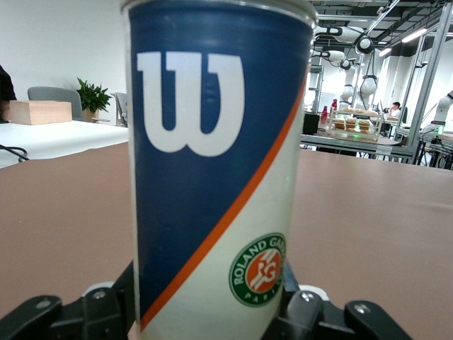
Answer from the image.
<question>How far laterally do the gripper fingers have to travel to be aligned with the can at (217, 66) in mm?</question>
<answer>right 8 mm</answer>
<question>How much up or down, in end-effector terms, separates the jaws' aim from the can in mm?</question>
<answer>up 97 mm</answer>
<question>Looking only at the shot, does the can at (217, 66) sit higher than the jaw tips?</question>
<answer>yes</answer>
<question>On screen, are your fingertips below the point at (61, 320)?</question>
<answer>no</answer>
